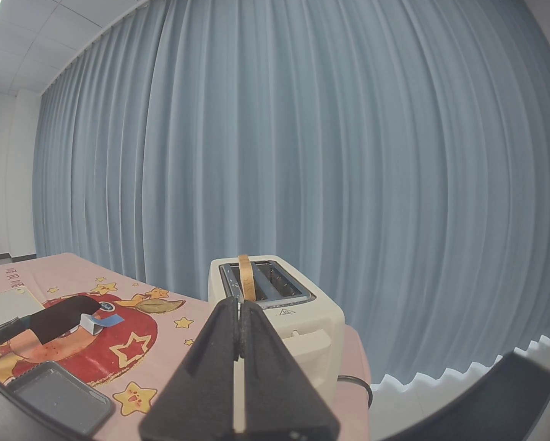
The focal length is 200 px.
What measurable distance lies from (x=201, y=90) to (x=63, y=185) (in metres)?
1.905

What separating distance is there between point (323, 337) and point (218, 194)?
0.893 m

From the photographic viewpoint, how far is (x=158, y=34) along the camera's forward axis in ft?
2.971

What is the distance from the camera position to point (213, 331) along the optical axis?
6.7 centimetres

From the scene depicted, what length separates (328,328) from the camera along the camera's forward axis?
0.179m

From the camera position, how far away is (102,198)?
3.883 feet

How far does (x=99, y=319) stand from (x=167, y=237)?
798mm

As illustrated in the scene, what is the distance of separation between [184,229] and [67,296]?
722mm

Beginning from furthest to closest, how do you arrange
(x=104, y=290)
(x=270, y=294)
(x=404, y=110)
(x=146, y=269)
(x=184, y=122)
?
(x=146, y=269) > (x=184, y=122) > (x=404, y=110) > (x=104, y=290) > (x=270, y=294)

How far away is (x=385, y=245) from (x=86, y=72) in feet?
9.722

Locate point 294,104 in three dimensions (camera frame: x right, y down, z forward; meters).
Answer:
(0.109, -0.539, 0.847)

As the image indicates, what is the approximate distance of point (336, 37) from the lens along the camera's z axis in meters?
0.736

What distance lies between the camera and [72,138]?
48.57 inches

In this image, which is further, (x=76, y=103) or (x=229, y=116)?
(x=76, y=103)

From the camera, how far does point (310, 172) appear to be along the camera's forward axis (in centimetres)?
86.1

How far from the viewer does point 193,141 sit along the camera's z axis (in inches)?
38.73

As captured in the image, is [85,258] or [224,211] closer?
[224,211]

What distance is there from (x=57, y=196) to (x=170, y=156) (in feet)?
6.079

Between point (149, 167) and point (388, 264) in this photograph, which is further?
point (149, 167)

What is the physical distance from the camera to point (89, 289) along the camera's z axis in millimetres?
408

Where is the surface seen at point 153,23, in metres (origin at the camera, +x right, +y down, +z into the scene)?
(-0.891, -1.549, 0.909)

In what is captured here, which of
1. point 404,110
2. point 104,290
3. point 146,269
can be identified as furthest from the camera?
point 146,269

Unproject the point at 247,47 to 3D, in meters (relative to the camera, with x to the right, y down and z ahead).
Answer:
(-0.113, -0.941, 0.838)
